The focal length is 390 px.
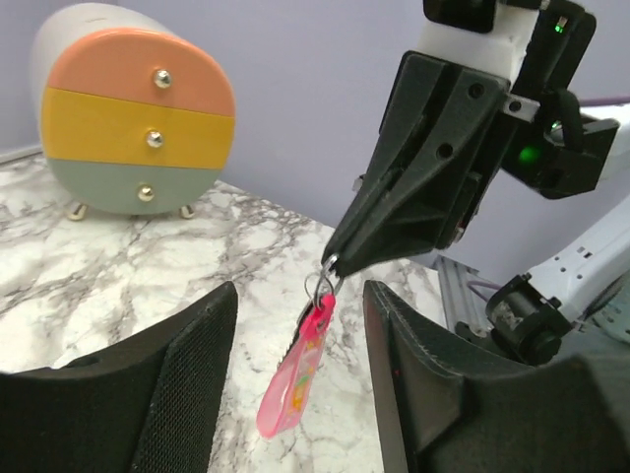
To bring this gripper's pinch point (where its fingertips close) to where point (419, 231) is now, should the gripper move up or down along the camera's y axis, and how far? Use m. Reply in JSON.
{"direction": "up", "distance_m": 0.025}

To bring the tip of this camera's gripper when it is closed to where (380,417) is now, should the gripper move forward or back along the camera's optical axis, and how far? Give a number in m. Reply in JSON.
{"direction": "back", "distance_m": 0.034}

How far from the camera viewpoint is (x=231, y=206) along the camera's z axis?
691mm

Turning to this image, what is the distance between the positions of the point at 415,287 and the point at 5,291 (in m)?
0.571

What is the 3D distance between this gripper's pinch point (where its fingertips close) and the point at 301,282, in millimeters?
427

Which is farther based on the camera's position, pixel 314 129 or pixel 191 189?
pixel 314 129

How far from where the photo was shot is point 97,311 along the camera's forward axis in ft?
1.317

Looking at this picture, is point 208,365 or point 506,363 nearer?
point 506,363

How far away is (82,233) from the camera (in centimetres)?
49.4

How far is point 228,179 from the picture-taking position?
0.802 m

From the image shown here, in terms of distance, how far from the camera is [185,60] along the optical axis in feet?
1.503

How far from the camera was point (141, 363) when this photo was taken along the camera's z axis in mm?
71

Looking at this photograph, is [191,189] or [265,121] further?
[265,121]

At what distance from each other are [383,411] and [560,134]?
0.268 m

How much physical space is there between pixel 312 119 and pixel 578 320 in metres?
0.525

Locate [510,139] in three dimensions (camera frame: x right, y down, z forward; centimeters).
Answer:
(10.6, -5.7, 21.2)

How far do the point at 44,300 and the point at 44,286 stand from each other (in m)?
0.021

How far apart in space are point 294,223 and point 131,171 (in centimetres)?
30.7

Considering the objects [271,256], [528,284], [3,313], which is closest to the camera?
[3,313]

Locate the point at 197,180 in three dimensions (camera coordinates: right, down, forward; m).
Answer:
(-0.177, -0.089, 0.561)

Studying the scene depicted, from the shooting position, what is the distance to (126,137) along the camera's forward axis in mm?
466

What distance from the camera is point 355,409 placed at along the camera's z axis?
1.358 feet

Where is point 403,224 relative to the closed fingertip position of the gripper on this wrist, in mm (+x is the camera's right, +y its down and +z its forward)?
(53, -28, 59)

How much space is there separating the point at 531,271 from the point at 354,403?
270mm

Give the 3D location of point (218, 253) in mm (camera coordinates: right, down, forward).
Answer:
(-146, 17, 560)

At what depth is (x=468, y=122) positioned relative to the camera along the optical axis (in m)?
0.192

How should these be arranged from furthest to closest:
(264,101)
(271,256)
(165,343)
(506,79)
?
(264,101) > (271,256) > (506,79) > (165,343)
